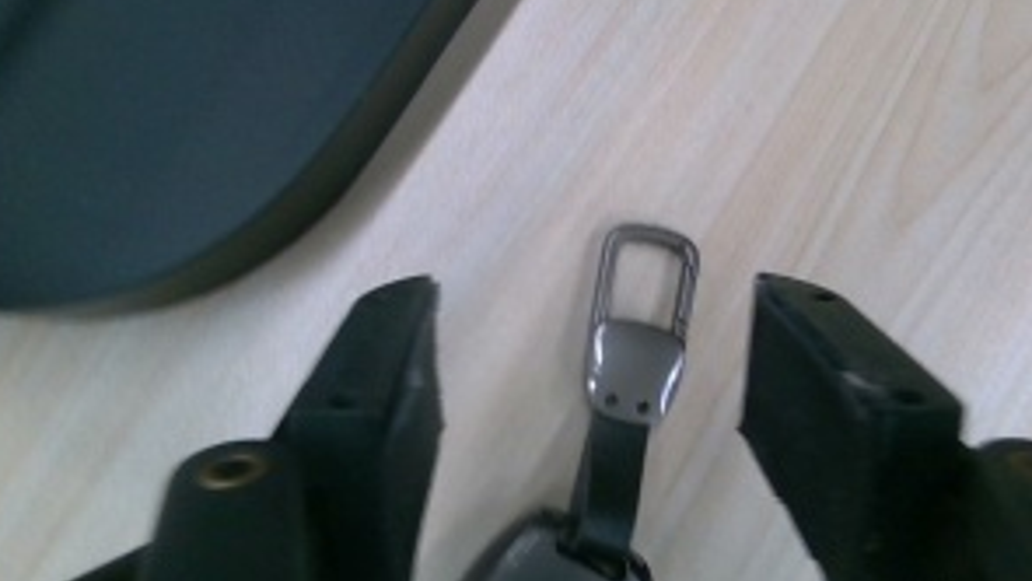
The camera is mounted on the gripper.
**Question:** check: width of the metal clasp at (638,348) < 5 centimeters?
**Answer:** yep

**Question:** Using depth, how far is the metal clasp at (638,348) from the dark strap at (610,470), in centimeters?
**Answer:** 2.6 centimeters

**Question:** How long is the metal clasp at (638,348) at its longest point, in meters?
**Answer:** 0.043 meters

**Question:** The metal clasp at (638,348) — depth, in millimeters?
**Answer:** 158 millimeters

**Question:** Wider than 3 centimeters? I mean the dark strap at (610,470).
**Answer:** nope

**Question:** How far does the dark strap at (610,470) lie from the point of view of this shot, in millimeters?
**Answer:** 153 millimeters

